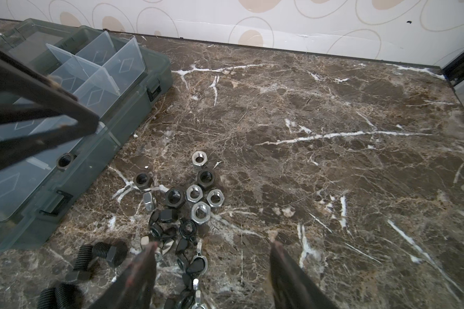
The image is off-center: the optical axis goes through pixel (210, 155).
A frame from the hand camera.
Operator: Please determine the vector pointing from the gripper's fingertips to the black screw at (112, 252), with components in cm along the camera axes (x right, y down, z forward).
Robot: (-10.6, 4.7, 9.2)
